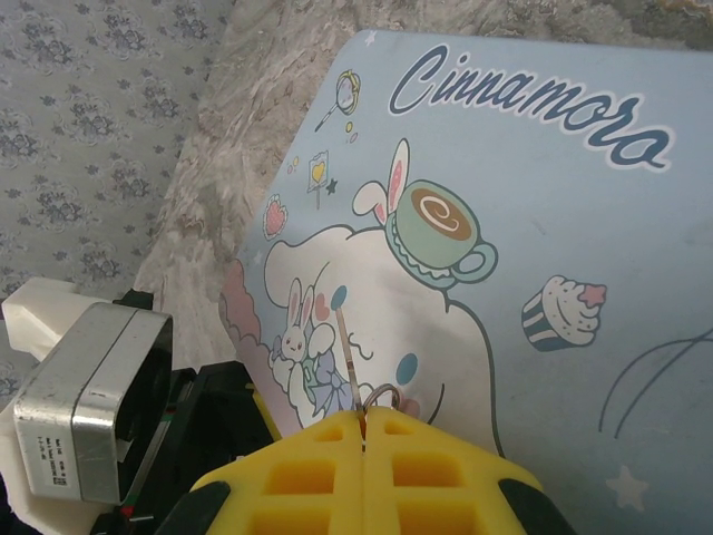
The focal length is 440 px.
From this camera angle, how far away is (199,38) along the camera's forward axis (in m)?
0.583

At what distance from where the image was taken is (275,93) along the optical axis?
1.257 ft

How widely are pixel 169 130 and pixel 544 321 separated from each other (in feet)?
1.917

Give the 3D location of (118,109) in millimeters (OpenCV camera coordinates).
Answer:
(-295, -193, 528)

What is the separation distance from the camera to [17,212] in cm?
48.0

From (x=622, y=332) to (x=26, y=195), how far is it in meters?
0.588

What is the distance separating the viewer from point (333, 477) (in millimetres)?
68

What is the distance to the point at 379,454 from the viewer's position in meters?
0.071

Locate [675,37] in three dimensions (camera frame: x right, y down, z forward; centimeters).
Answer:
(11.0, -8.0, 15.0)

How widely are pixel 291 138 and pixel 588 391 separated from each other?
11.67 inches

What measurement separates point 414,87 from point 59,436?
151 mm

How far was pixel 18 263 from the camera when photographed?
0.488m

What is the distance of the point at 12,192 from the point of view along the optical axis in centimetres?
47.5

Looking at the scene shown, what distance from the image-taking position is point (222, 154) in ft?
1.434

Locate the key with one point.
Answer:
[348, 359]

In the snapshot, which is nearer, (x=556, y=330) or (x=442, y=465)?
(x=442, y=465)

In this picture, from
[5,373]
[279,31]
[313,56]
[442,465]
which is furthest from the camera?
[5,373]

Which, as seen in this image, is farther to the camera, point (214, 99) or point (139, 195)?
point (139, 195)
